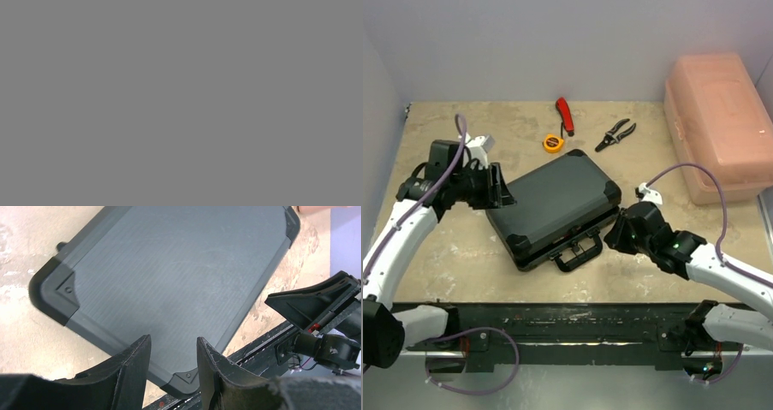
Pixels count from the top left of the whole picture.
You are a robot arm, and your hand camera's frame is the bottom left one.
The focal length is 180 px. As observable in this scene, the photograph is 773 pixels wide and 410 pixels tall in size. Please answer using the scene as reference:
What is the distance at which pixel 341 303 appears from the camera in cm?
25.6

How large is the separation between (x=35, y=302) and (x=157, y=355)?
13.1 centimetres

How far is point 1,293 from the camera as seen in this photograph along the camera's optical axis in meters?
0.222

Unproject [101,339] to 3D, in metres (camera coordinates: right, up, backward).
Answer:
(-0.085, -0.033, -0.193)

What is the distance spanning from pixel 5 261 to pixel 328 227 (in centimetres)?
80.3

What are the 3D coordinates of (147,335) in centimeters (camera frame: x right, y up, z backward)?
(-2.6, -2.1, -13.9)

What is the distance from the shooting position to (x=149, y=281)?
20.9 cm

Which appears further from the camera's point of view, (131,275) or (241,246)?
(241,246)

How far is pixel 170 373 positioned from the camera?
213 mm

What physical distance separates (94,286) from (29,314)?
13.0 centimetres

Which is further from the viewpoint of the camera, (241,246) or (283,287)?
(283,287)

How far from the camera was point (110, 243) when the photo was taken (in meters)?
0.183

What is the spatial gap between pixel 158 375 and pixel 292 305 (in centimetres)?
24.8

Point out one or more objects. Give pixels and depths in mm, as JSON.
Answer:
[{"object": "lid", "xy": [170, 278], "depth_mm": 221}]

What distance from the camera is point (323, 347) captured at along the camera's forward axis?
1.549 feet

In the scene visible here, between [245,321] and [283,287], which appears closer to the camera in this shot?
[245,321]

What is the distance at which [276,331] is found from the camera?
525 mm

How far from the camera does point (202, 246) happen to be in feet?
0.767
